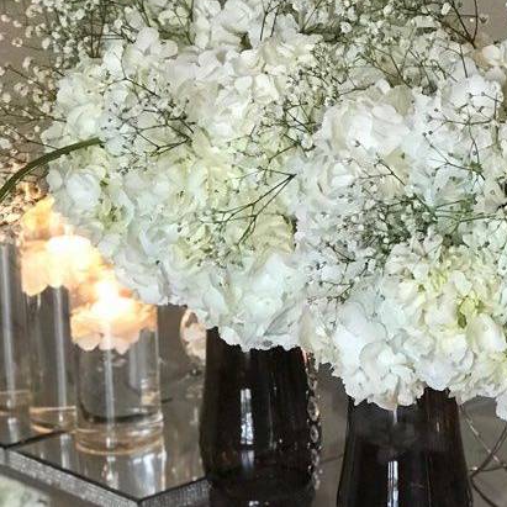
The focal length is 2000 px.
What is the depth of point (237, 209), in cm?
153.5
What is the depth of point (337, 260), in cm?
140.7
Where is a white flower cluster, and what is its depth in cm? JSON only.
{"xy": [202, 158], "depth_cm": 154.8}
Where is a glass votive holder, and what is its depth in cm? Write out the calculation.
Location: (116, 374)
Opposite edges: (112, 283), (120, 452)
Span in pixels = √((120 - 112)² + (452 - 283)²) = 169 px
True span ≈ 16.1 cm
Depth = focal length · true span / span in pixels = 2000 · 16.1 / 169 = 190.5 cm
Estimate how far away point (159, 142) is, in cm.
156.6
